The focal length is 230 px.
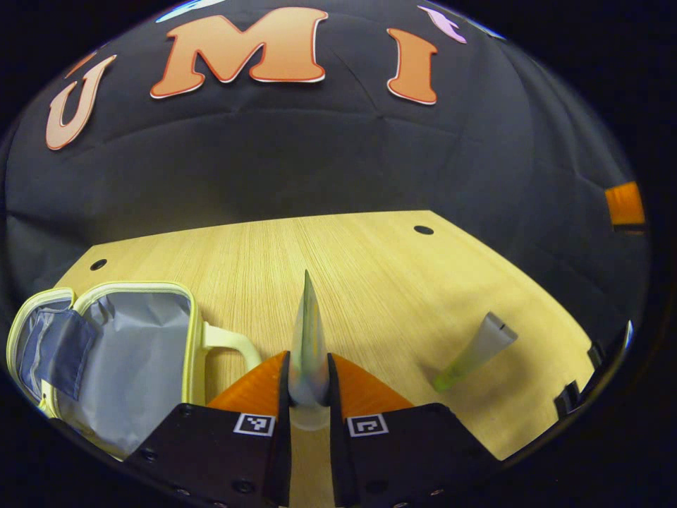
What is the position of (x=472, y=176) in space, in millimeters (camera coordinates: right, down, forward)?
(474, -301, 645)

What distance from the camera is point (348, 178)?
0.541 meters

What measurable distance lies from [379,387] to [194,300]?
216 mm

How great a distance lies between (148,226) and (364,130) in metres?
0.637

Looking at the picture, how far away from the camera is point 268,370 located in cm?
10.5

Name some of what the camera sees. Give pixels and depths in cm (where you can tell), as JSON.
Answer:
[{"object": "wooden table", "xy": [367, 281], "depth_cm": 37.2}, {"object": "pale green tube", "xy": [307, 339], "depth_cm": 11.8}, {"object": "small yellow suitcase", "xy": [106, 352]}]

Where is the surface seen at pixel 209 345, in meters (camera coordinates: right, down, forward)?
(-0.130, 0.108, 0.187)

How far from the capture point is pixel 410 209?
65.7cm

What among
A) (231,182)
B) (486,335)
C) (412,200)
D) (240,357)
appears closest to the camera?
(486,335)

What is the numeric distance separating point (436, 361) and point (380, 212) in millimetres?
508

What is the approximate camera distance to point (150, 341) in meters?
0.200

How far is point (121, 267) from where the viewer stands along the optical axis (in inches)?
13.65

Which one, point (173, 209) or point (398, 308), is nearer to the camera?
point (398, 308)

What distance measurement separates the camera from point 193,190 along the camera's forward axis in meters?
0.439

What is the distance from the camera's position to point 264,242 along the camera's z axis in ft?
1.567

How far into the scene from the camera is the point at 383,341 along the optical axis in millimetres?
263

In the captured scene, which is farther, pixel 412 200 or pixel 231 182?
pixel 412 200

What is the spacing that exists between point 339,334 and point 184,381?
0.632 feet
